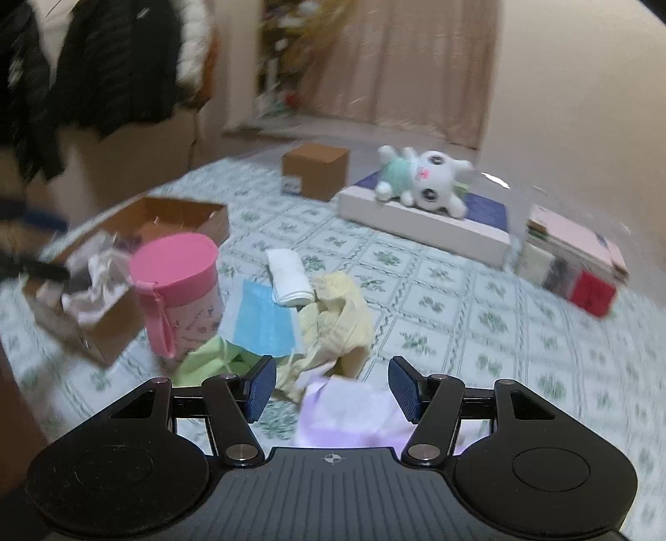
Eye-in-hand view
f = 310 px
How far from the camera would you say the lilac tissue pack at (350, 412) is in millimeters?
It's roughly 220 mm from the lens.
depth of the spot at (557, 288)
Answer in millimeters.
Maybe 486 mm.
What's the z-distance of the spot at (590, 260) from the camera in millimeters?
About 427 mm from the camera.
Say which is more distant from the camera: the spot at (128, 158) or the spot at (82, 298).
It's the spot at (128, 158).
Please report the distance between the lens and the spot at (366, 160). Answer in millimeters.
It's 1041 mm away.
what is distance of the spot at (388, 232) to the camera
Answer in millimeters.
612 mm or so.
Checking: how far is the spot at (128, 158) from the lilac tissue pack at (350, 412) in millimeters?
Close to 1741 mm.
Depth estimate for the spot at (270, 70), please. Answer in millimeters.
It's roughly 1508 mm from the lens.
